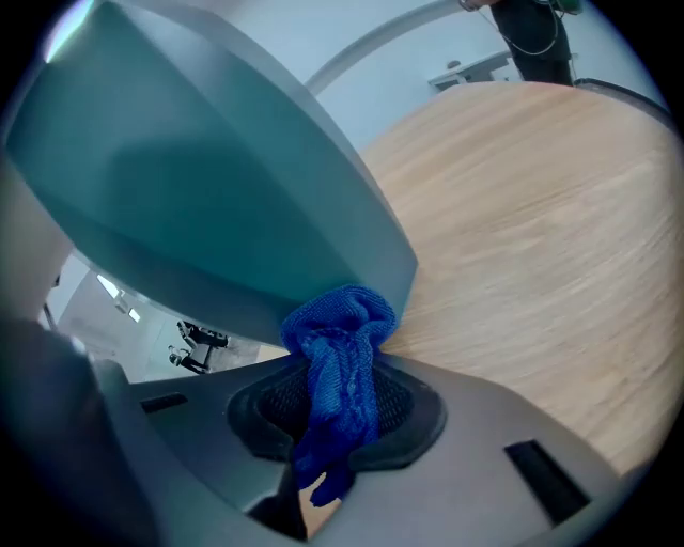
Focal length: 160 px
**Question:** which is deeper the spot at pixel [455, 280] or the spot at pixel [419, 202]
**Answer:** spot at pixel [419, 202]

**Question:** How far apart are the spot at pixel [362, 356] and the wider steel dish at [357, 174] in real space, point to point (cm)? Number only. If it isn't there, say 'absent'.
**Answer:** absent

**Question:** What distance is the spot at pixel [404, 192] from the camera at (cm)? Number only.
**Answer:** 21.9

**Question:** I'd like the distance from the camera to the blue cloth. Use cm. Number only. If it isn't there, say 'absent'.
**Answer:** 7.5

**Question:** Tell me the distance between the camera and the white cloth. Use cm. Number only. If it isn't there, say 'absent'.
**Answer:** absent

